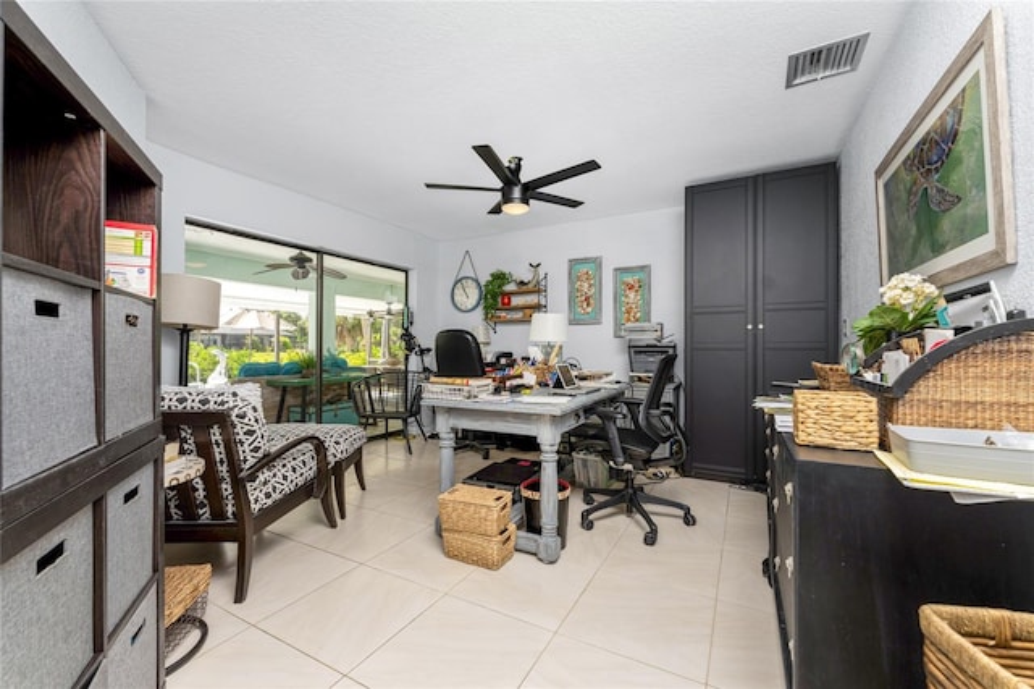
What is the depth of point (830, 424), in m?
1.11
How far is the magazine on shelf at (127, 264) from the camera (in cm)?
108.5
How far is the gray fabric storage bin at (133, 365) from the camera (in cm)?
99.3
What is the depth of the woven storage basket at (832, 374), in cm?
164.0
